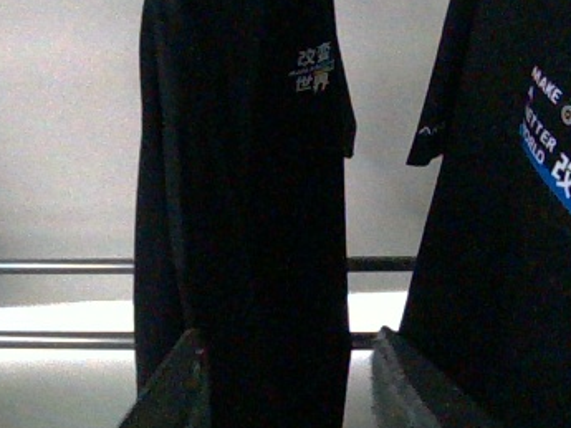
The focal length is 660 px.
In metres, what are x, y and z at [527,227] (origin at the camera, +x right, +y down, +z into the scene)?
(0.228, 0.012, 0.652)

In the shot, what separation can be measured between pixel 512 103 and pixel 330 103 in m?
0.193

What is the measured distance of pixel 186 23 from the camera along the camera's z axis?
275mm

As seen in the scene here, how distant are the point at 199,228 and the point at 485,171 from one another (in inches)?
18.21

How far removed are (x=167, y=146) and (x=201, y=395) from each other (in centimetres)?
20.2

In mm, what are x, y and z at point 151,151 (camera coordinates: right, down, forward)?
(-60, -28, 289)

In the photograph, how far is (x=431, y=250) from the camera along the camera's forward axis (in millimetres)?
775

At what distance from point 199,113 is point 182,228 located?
5.3 cm

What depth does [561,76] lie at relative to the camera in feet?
1.898

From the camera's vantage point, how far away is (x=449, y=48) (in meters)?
0.704

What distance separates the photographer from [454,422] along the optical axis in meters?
0.079

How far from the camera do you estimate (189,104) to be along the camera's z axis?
0.287 meters

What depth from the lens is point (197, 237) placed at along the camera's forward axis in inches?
12.01

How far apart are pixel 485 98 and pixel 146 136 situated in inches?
18.76

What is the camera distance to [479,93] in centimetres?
68.7

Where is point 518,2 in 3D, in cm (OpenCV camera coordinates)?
(20.9, -19.1, 61.0)

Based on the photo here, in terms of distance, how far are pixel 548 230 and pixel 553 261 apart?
0.029 meters

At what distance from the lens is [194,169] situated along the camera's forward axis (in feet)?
0.974
